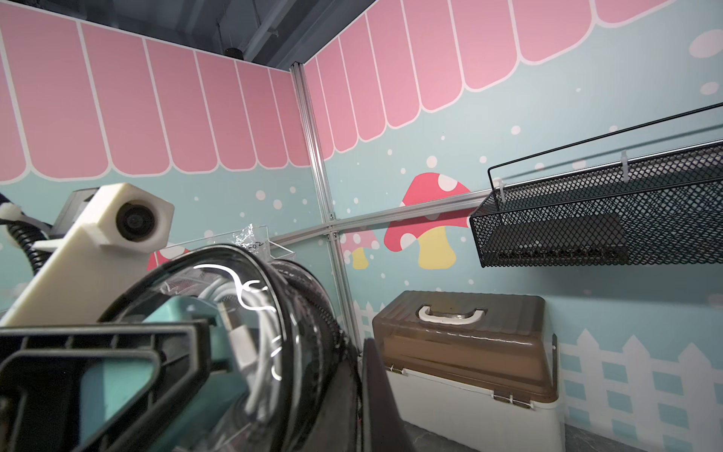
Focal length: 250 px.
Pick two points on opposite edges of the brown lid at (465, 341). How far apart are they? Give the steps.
Actual span ~ 17.0 cm
Opposite edges: (464, 382), (467, 293)
Span in pixels = sqrt((467 - 464)**2 + (382 - 293)**2) = 89 px
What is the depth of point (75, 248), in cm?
12.0
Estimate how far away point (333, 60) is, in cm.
78.8
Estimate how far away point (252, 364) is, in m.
0.077
